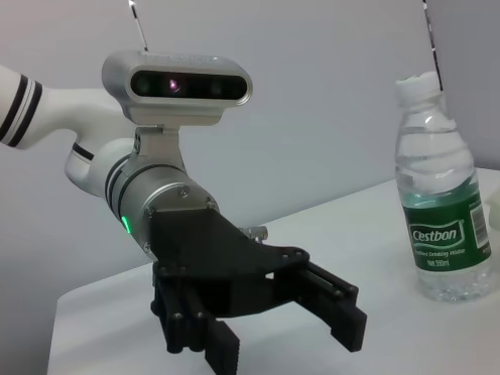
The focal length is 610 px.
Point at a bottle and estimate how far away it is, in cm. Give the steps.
Position in the image: (436, 212)
Opposite edges: (414, 77), (463, 300)
Size in the image = √((463 - 414)² + (300 - 77)²) = 228 px
Real size ≈ 17.7 cm
Distance from the camera = focal length × real size / size in the image = 610 × 17.7 / 228 = 47.4 cm
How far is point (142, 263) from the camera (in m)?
0.868
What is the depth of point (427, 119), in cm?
46.3
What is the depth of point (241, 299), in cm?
31.9
